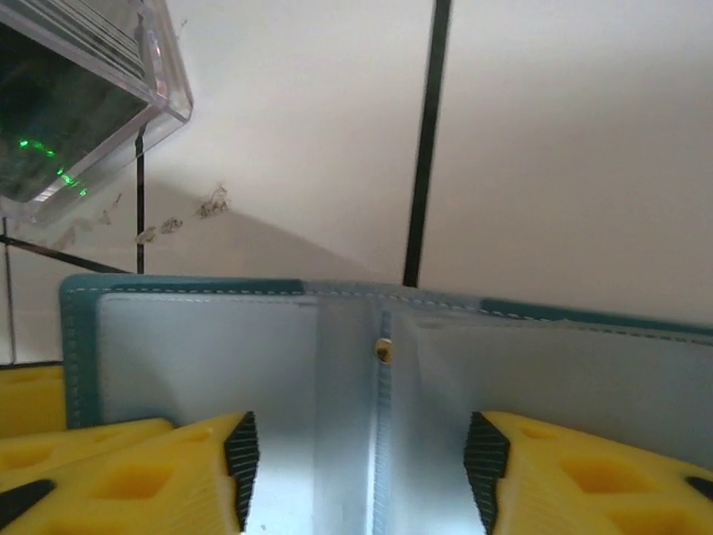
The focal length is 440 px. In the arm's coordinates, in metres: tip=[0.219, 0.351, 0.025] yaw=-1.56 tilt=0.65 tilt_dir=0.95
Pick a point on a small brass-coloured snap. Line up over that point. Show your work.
Small brass-coloured snap: pixel (382, 350)
Going straight down, the gripper lands at: (386, 418)
Error right in the image ≈ -0.002 m
Error up in the image ≈ 0.015 m
Image right, in the arm's axes = (cos(yaw), sin(yaw)) = (cos(-1.56), sin(-1.56)) = (0.011, -1.000)
Image up, in the arm's axes = (-sin(yaw), cos(yaw)) = (1.000, 0.011)
Move = error right × image right + error up × image up = -0.002 × (0.011, -1.000) + 0.015 × (1.000, 0.011) = (0.015, 0.002) m
Goal = tip + move = (0.219, 0.351) + (0.015, 0.002) = (0.234, 0.353) m
Distance to move = √(0.015² + 0.002²) = 0.015 m
Lined up to begin with (within 0.02 m)? 0.015 < 0.02, so yes
